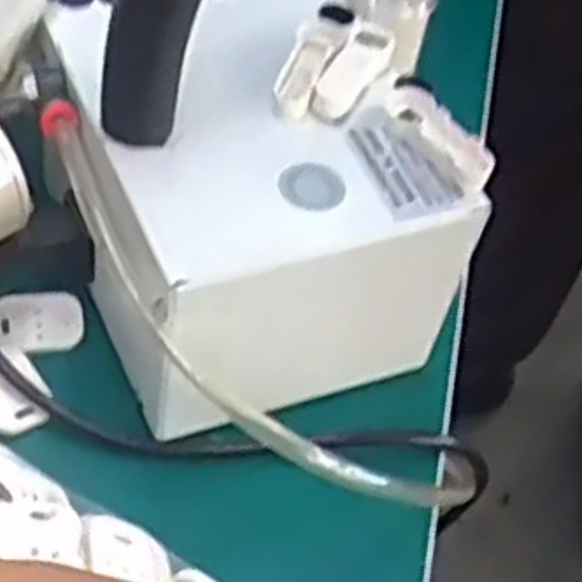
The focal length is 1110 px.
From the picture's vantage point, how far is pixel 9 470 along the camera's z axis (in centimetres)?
39.5

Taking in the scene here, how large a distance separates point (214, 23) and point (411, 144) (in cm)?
9.7

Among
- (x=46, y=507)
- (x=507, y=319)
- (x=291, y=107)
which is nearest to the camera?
(x=46, y=507)

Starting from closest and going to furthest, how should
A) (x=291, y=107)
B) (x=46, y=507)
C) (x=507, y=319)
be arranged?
(x=46, y=507), (x=291, y=107), (x=507, y=319)

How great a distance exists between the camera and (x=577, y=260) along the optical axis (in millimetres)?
1213

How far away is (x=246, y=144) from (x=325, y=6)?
91 mm

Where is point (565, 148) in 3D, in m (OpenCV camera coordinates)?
(0.272, -0.141, 1.171)

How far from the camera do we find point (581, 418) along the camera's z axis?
1266 millimetres

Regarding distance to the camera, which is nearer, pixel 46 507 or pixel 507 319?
pixel 46 507

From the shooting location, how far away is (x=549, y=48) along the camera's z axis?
1140 mm

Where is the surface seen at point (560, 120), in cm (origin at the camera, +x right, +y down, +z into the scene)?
(26.5, -16.7, 116.4)

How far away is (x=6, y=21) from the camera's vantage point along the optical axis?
1.427 feet

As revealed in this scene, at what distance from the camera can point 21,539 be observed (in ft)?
1.240

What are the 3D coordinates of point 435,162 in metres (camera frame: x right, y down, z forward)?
(0.053, -0.047, 0.430)

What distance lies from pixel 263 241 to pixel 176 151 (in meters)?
0.054

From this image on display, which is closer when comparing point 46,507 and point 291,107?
point 46,507

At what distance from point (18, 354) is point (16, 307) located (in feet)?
0.097

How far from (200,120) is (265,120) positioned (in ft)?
0.084

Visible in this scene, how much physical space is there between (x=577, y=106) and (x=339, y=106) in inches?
29.38

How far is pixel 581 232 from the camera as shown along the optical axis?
1.199 m

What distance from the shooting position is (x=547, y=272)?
1.239 metres

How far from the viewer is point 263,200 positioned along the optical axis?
0.413 metres
